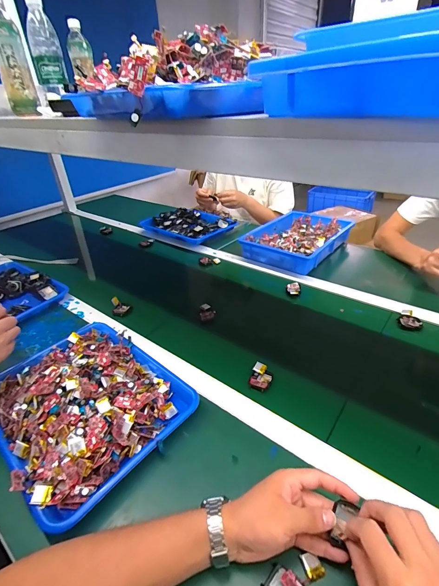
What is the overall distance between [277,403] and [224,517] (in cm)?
22.3

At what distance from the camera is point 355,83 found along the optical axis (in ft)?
0.722

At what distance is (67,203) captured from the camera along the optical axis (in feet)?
4.347

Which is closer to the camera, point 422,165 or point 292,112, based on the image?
point 422,165

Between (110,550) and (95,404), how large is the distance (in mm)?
196

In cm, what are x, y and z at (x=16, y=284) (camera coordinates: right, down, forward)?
(-52.7, -2.3, 79.8)

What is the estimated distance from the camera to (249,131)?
0.296 metres

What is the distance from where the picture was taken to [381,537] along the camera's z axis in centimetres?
26.6

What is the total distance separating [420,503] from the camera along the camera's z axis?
40.7 centimetres

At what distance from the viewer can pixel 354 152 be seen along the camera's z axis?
24.9 centimetres

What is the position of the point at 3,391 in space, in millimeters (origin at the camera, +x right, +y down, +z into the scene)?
(-368, 167, 527)

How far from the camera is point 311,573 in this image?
1.054 feet

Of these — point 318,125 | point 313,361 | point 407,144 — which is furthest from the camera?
point 313,361

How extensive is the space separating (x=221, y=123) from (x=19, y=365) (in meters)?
0.554

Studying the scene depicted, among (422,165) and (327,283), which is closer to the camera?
(422,165)

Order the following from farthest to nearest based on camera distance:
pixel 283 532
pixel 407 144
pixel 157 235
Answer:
pixel 157 235 > pixel 283 532 > pixel 407 144

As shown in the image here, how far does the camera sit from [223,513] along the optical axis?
32.4 centimetres

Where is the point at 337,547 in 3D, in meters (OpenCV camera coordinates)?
(0.125, 0.268, 0.324)

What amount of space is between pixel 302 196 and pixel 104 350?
256.7 cm

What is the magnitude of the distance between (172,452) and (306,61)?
477 mm

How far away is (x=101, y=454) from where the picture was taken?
1.337 ft

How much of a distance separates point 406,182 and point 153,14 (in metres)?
2.249

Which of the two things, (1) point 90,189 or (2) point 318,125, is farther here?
(1) point 90,189
